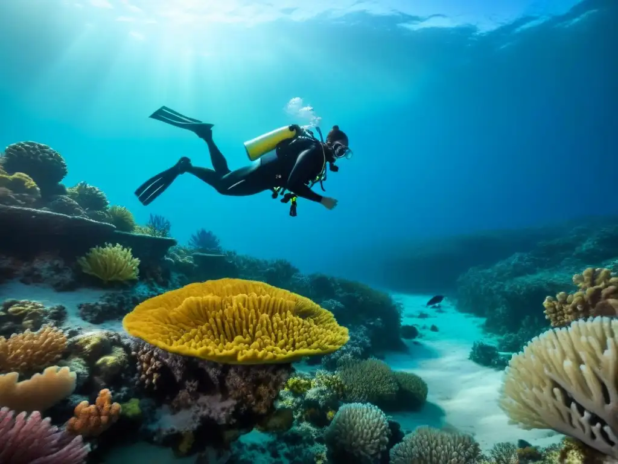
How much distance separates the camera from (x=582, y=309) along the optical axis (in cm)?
449

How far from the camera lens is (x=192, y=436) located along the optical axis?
293 centimetres

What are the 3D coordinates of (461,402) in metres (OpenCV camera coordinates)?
(3.51, 3.92, 6.95)

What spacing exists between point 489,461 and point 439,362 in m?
6.51

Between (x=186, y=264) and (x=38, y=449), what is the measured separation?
24.1 ft

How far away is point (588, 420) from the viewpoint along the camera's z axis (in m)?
2.16

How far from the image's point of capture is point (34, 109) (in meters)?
47.2

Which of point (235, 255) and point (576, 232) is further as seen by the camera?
point (576, 232)

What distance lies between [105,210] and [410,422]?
9966 millimetres

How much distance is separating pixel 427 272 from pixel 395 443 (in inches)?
873

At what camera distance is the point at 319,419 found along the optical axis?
5.08m

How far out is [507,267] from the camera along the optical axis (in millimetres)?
17141

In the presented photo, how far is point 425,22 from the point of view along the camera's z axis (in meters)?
30.6

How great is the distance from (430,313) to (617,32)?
40.7 m

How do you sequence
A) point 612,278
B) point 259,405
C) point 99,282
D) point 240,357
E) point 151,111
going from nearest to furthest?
point 240,357, point 259,405, point 612,278, point 99,282, point 151,111

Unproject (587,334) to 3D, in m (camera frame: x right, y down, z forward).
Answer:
(2.19, 0.81, 2.38)

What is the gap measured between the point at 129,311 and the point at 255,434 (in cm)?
289

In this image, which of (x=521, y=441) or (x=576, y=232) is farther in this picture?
(x=576, y=232)

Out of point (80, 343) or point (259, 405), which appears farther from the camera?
point (80, 343)

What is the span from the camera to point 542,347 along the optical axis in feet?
8.24

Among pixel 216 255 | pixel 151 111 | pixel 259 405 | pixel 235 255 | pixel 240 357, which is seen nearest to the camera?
pixel 240 357

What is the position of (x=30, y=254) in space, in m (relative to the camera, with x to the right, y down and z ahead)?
(-5.24, 0.41, 5.68)

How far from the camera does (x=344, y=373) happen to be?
6891 mm
